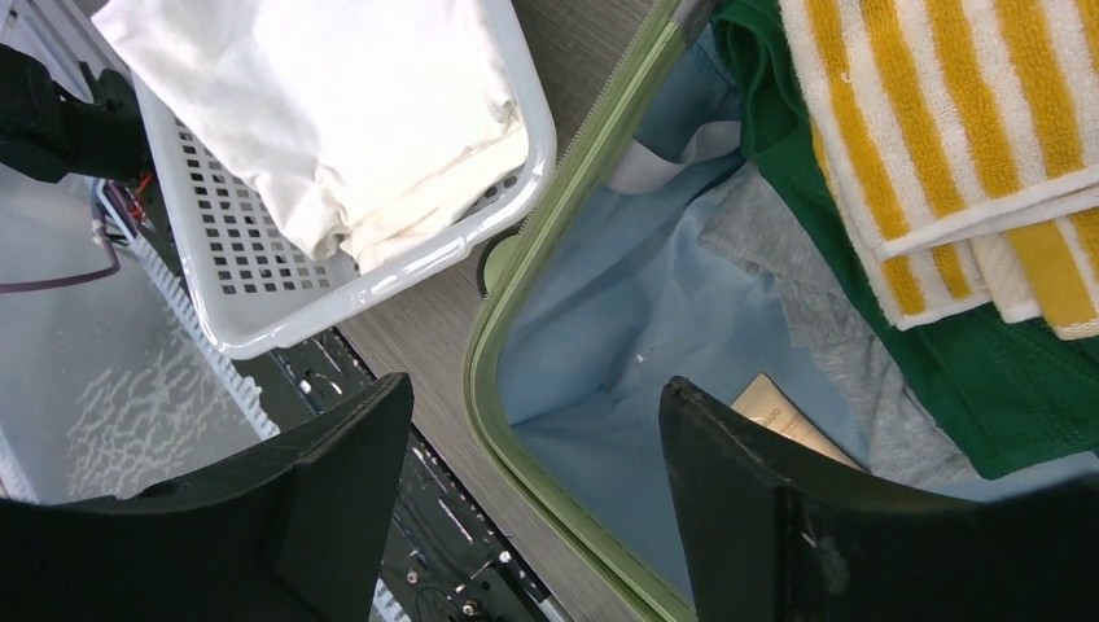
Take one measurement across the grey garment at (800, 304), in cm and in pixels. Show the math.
Physical size ≈ 15.9 cm
Opposite edges: (726, 200), (930, 484)
Size in the image = √((930 − 726)² + (484 − 200)²) = 350 px
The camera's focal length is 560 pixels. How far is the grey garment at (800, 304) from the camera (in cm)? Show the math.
Depth = focal length × physical size / size in the image = 560 × 15.9 / 350 = 25.4 cm
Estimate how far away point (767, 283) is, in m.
0.281
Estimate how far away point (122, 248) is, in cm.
56.7
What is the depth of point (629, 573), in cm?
22.7
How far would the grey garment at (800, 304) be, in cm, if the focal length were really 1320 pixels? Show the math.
Depth = focal length × physical size / size in the image = 1320 × 15.9 / 350 = 60.0 cm
